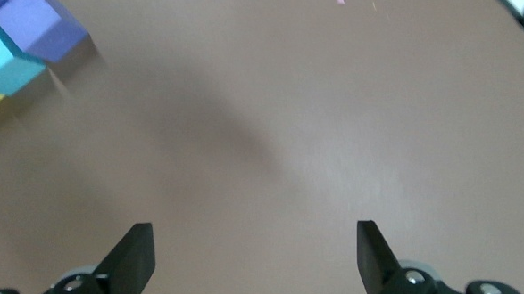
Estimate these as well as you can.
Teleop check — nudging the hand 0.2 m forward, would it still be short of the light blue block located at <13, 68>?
yes
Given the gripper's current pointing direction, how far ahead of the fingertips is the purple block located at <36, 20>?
0.254 m
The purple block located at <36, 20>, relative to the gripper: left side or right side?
left
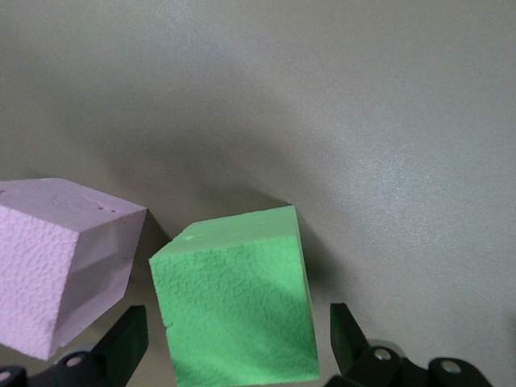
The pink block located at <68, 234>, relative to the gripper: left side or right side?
left
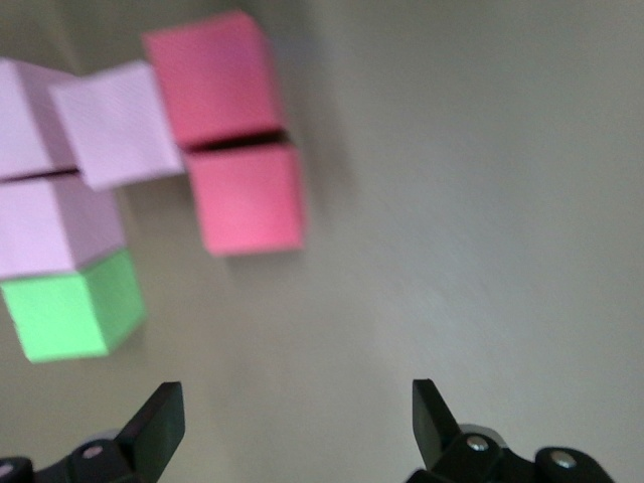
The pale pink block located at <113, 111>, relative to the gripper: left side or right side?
left
